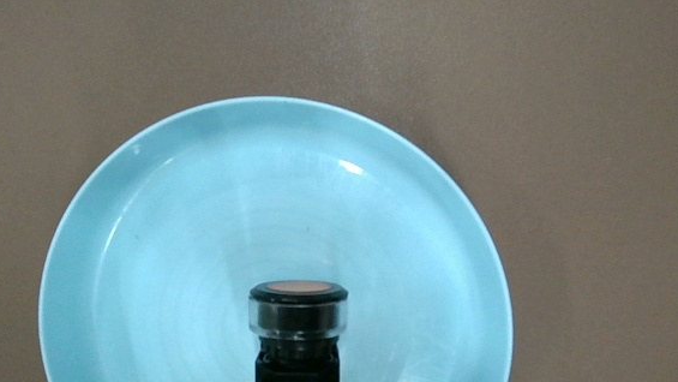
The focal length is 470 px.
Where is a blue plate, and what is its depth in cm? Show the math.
Position in the image: (237, 194)
Opposite edges: (42, 279), (504, 277)
Apparent size = √((504 - 42)² + (279 - 277)²) = 462 px
True size ≈ 17.8 cm
Distance from the camera = focal length · true size / apparent size = 470 · 17.8 / 462 = 18.1 cm
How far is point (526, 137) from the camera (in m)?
0.18
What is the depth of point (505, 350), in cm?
18.0
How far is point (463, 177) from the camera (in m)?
0.19
